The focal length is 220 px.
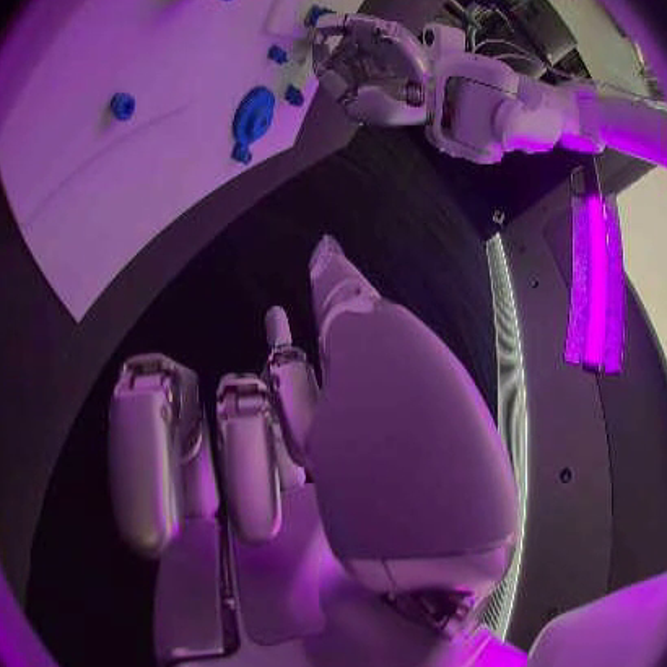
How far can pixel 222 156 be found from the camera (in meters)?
0.217

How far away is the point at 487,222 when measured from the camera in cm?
214.5

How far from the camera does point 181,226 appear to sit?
24.0cm

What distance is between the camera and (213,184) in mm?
239

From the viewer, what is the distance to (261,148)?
0.281 metres

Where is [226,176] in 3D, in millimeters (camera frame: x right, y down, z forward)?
(-144, -173, 253)

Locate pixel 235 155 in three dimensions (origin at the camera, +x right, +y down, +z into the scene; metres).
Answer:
(-0.123, -0.180, 0.228)

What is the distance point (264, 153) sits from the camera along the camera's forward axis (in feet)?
0.982

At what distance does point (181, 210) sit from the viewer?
21.1 centimetres

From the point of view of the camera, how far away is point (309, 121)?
0.351m

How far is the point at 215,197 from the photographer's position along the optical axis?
0.901ft

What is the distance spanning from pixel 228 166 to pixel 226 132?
51mm

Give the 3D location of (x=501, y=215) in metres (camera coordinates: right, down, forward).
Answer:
(1.945, -1.142, 1.988)
